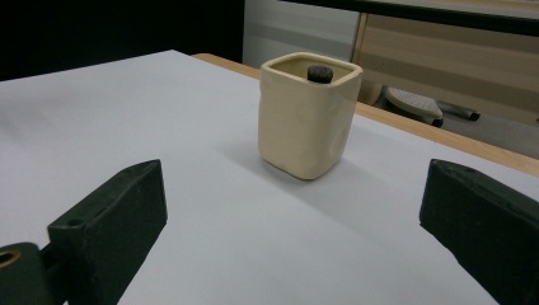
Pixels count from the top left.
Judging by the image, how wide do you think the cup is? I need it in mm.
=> 94
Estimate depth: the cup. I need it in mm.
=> 236
